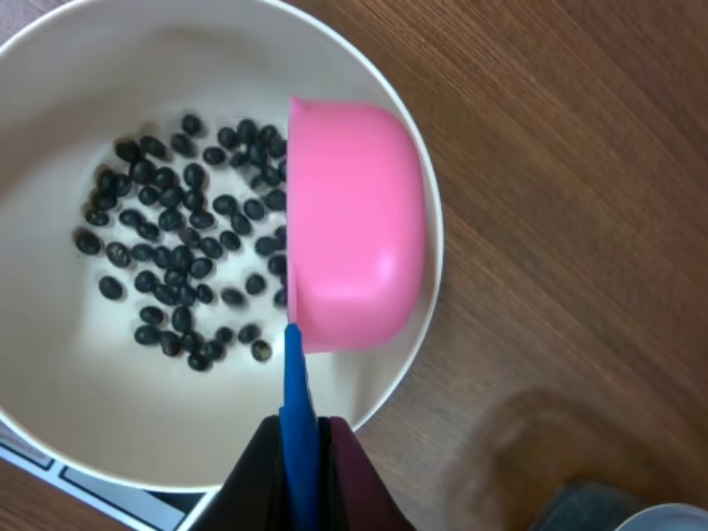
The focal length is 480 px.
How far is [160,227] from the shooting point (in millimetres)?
205

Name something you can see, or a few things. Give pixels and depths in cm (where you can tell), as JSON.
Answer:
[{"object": "bowl", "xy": [2, 176], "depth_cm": 15.5}, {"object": "pink scoop", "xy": [353, 221]}]

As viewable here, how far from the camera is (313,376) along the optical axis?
0.21 metres

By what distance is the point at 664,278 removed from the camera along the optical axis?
1.072 feet

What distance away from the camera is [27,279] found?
0.572ft

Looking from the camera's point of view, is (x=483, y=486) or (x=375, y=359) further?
(x=483, y=486)

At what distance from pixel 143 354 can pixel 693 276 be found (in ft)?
1.12

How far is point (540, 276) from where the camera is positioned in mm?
304

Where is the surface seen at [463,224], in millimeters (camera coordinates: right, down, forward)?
(63, -24, 288)

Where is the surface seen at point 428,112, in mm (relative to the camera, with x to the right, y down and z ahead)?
(41, -86, 275)

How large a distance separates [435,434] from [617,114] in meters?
0.22

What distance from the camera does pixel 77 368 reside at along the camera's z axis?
7.10 inches

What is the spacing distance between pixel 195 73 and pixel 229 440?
14.5 centimetres

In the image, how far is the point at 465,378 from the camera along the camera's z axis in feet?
0.98

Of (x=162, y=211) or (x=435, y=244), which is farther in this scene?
(x=162, y=211)

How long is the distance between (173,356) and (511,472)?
228 mm

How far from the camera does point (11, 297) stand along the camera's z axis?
0.539ft

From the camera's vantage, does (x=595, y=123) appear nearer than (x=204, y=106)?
No
